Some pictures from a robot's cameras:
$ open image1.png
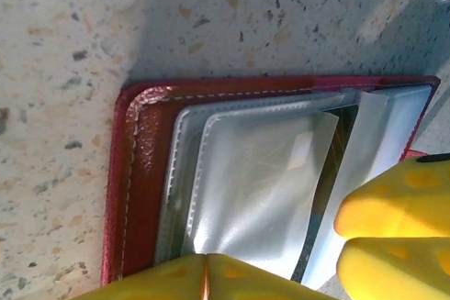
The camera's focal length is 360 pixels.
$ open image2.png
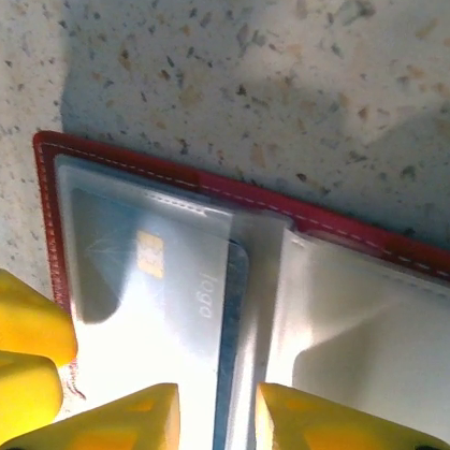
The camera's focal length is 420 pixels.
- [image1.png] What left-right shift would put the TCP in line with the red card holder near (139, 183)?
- 0.013 m to the left
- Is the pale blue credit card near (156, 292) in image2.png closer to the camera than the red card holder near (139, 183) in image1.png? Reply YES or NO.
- NO
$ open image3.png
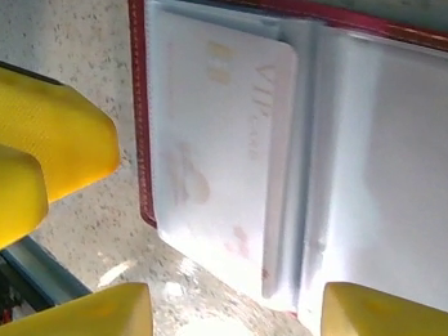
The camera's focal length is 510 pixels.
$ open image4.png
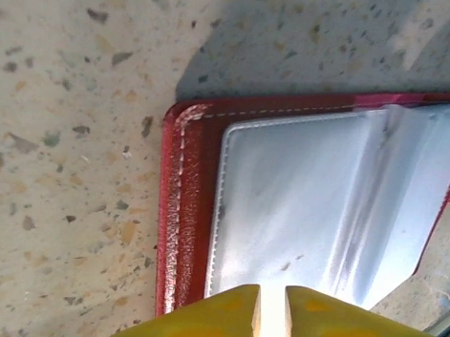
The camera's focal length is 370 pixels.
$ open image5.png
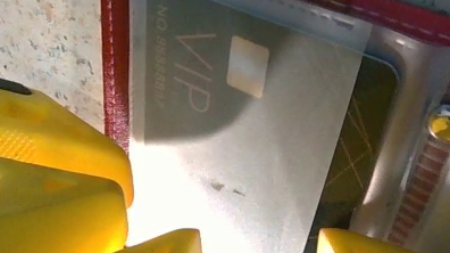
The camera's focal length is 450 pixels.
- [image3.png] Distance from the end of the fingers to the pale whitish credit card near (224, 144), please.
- 0.067 m
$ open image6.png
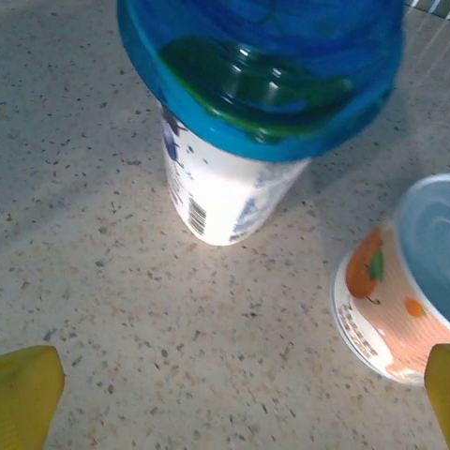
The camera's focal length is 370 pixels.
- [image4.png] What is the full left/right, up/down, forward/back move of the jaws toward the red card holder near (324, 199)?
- 0.016 m to the right, 0.011 m up, 0.033 m forward
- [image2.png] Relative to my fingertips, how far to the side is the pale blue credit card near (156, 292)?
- 0.016 m to the left
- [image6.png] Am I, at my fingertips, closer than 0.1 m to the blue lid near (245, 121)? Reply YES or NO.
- YES
